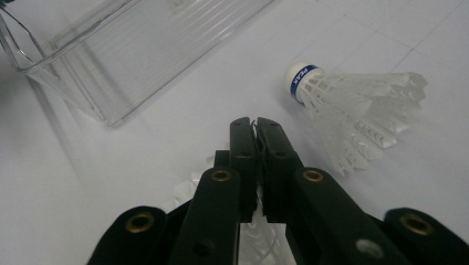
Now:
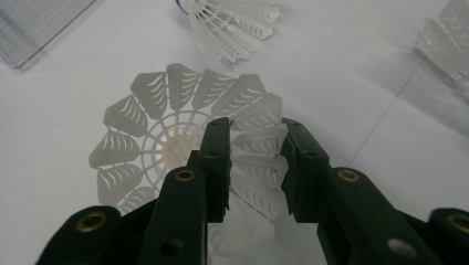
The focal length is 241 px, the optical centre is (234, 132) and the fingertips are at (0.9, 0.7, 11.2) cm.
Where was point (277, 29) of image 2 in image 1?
[400, 138]
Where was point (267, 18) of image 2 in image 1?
[392, 126]
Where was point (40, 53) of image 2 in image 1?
[133, 113]
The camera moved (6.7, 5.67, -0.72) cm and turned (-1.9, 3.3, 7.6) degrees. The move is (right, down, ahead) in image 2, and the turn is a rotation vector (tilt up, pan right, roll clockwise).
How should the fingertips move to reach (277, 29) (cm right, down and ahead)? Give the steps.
Match in image 1: (400, 138)
Lens distortion: small
Without the rotation = (400, 138) rotated by (1.9, -3.3, -7.6) degrees = (379, 110)
Parallax in x = 379 − 277 = 102 px
Pixels from centre = 379 − 234 = 145 px
Depth = (focal length × move right − pixels from centre × move ahead) / parallax = (241 × 6.7 − 145 × (-0.72)) / 102 = (1614.7 − (-104.4)) / 102 = 1719.1 / 102 = 16.9 cm
Right of the camera = (x − centre x) × depth / focal length = (277 − 234) × 16.9 / 241 = 3.0 cm
Down from the camera = (y − centre y) × depth / focal length = (29 − 132) × 16.9 / 241 = -7.2 cm
From the fingertips = (right, down, depth) − fingertips = (3.0, -7.2, 16.9) − (0.9, 0.7, 11.2) = (2.1, -7.9, 5.7) cm
Would closing now pinch that exact spot? no
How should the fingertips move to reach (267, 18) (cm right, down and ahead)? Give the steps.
Match in image 1: (392, 126)
Lens distortion: small
Without the rotation = (392, 126) rotated by (1.9, -3.3, -7.6) degrees = (371, 99)
Parallax in x = 371 − 267 = 104 px
Pixels from centre = 371 − 234 = 137 px
Depth = (focal length × move right − pixels from centre × move ahead) / parallax = (241 × 6.7 − 137 × (-0.72)) / 104 = (1614.7 − (-98.64)) / 104 = 1713.34 / 104 = 16.5 cm
Right of the camera = (x − centre x) × depth / focal length = (267 − 234) × 16.5 / 241 = 2.3 cm
Down from the camera = (y − centre y) × depth / focal length = (18 − 132) × 16.5 / 241 = -7.8 cm
From the fingertips = (right, down, depth) − fingertips = (2.3, -7.8, 16.5) − (0.9, 0.7, 11.2) = (1.4, -8.5, 5.3) cm
Would closing now pinch that exact spot? no
